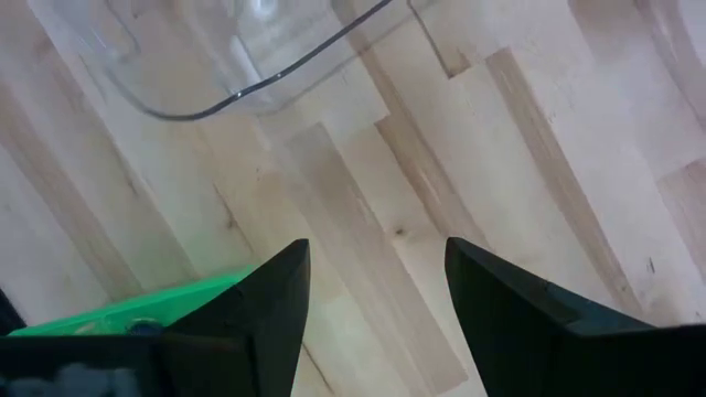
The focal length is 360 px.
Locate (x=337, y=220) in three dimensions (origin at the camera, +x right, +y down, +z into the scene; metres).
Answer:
(-0.010, 0.015, 0.252)

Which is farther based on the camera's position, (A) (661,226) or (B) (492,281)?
(A) (661,226)

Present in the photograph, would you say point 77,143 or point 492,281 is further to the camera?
point 77,143

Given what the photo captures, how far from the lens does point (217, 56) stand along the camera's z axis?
0.793ft

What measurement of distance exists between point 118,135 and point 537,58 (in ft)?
0.95

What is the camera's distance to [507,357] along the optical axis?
0.07 m

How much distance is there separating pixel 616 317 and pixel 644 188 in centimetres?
23.4

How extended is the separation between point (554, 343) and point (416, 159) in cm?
19.2

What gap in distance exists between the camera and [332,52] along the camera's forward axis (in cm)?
23.8

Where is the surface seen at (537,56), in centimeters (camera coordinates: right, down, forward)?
(12.2, -9.2, 23.2)

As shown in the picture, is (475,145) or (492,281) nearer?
(492,281)

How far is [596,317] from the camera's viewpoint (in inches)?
2.41

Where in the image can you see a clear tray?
(237, 55)

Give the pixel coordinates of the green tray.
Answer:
(154, 307)

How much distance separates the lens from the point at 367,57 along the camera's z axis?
237 millimetres

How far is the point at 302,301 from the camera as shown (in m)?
0.09

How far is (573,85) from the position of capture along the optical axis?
0.23m

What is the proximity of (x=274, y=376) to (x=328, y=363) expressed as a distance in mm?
213

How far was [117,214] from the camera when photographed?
259mm
